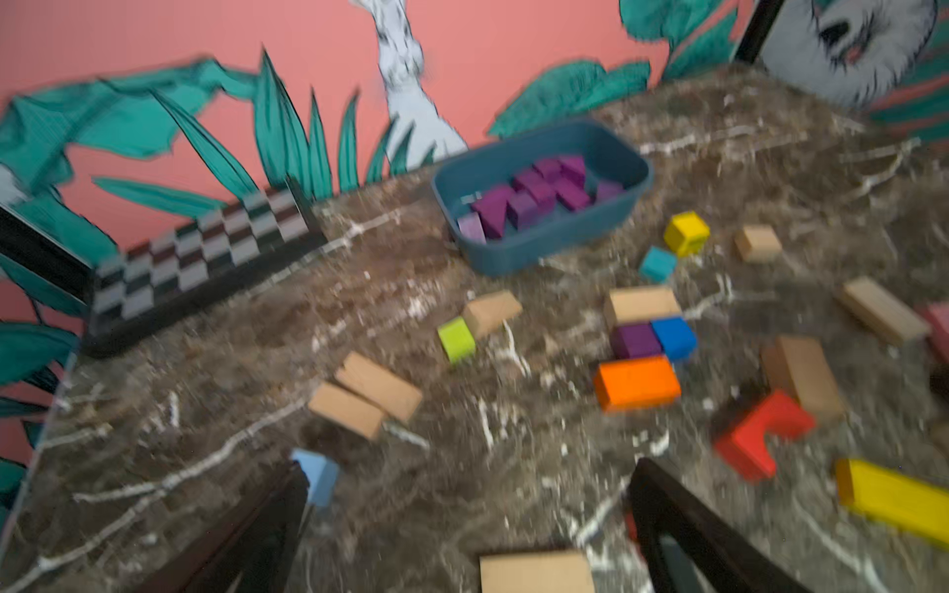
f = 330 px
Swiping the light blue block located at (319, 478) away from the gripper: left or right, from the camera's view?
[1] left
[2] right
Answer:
1
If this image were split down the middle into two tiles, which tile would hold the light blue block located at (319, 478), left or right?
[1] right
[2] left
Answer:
2
